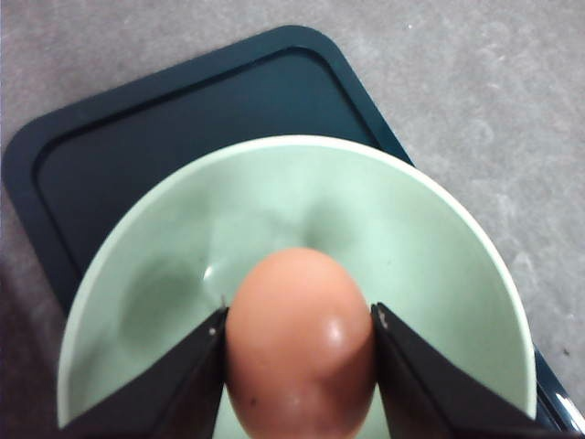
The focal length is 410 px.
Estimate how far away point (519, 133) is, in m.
0.232
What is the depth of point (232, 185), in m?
0.143
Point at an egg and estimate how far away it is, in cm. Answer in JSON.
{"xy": [302, 369], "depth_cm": 9.3}
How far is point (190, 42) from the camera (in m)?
0.211
